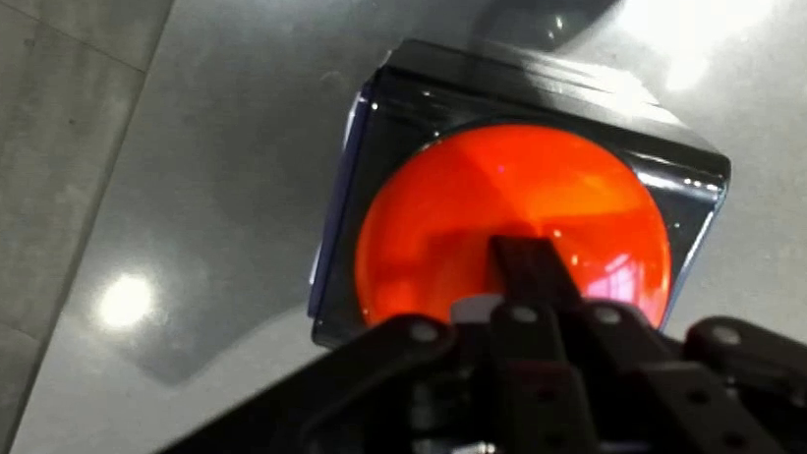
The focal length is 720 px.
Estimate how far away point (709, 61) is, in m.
0.26
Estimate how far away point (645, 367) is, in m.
0.11
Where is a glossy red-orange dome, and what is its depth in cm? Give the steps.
Pixel: (505, 182)
Edges: (361, 226), (664, 223)
Apparent size = sqrt((664 - 361)^2 + (226 - 223)^2) = 303 px
Real size: about 7.7 cm
Depth = focal length * real size / apparent size = 720 * 7.7 / 303 = 18.3 cm
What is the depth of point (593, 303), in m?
0.13
